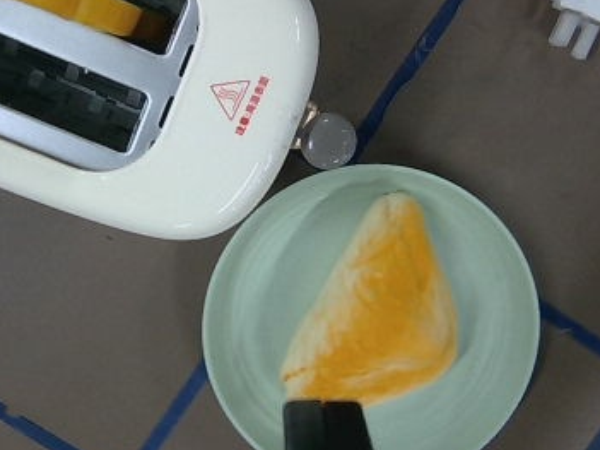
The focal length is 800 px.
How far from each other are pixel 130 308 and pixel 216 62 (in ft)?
0.732

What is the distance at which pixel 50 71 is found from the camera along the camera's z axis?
36.5cm

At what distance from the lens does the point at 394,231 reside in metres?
0.447

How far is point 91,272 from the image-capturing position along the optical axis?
1.563 ft

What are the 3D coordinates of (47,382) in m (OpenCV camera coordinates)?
(-0.154, 0.096, 0.488)

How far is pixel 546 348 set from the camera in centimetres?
50.6

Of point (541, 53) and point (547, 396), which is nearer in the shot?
point (541, 53)

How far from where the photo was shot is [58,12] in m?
0.248

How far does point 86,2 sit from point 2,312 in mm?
273

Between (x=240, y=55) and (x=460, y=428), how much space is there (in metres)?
0.292

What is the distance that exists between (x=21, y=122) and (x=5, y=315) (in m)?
0.207

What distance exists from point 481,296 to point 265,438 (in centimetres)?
15.4

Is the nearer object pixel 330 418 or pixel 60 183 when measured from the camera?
pixel 330 418

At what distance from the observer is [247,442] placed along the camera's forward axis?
50.4cm

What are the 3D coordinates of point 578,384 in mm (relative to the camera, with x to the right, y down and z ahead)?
(173, 98, 512)

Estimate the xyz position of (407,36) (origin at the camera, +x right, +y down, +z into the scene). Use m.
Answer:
(0.063, -0.110, 0.463)

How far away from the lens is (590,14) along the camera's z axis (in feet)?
1.456

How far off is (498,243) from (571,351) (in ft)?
0.301

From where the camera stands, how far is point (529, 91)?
1.557 feet

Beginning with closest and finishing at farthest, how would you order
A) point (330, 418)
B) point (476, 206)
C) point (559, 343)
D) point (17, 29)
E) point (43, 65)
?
1. point (330, 418)
2. point (17, 29)
3. point (43, 65)
4. point (476, 206)
5. point (559, 343)

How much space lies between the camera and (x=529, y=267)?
0.469 meters

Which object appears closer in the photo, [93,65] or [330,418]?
[330,418]

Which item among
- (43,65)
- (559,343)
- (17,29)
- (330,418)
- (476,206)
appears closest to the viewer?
(330,418)
